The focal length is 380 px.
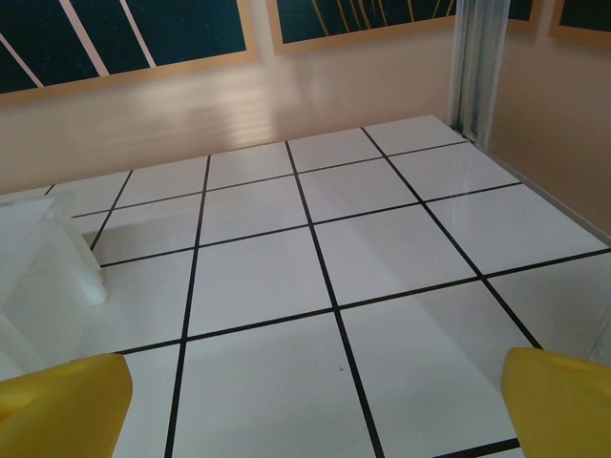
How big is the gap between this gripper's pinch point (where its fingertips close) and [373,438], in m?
0.11

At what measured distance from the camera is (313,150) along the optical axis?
1.488ft

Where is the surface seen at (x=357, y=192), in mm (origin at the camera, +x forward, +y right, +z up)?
(360, 50, 39)

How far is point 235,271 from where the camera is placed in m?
0.29

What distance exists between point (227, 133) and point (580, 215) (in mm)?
395

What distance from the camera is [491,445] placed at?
0.17 meters

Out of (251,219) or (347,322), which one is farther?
(251,219)

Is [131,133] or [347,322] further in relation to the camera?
[131,133]

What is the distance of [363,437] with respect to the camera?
0.18 metres

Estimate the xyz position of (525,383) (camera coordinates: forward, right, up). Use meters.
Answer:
(0.083, 0.049, -0.033)

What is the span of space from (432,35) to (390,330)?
390 millimetres

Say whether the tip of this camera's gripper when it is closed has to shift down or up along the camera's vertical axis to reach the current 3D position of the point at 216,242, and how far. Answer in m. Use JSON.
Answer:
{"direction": "up", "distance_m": 0.026}

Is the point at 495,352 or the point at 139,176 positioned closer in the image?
the point at 495,352

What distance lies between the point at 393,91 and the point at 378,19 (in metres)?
0.09

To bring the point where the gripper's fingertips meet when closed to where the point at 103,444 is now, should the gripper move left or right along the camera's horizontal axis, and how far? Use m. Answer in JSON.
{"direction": "left", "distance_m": 0.047}

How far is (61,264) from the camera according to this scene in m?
0.23

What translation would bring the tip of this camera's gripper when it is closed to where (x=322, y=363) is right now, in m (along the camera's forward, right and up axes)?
(0.121, 0.008, -0.039)

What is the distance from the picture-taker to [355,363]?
0.694 feet

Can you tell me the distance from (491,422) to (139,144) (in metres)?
0.47

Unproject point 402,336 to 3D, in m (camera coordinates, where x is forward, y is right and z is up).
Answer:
(0.222, 0.057, -0.061)

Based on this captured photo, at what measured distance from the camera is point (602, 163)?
1.070ft

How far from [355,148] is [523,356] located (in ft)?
1.24

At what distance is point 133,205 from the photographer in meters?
0.40

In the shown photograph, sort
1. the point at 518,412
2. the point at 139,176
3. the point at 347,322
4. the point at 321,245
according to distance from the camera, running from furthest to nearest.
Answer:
1. the point at 139,176
2. the point at 321,245
3. the point at 347,322
4. the point at 518,412

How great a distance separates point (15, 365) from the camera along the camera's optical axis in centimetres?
17.9

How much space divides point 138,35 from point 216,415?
40.1 centimetres

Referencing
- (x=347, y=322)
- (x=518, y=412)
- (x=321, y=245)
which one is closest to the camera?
(x=518, y=412)
